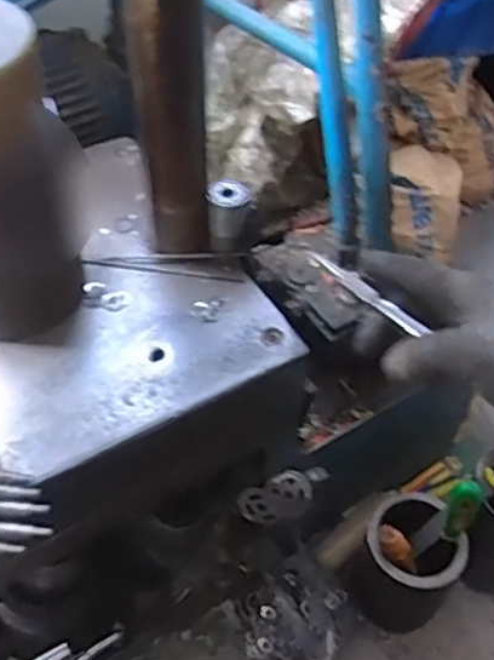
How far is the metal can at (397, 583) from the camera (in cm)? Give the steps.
Edges: (439, 499), (357, 607)
True size ≈ 16.1 cm
Size in pixels = √((439 - 357)² + (607 - 499)²) = 136 px
Focal length ≈ 730 px
Distance from the camera = focal length × true size / size in pixels = 730 × 16.1 / 136 = 86.4 cm
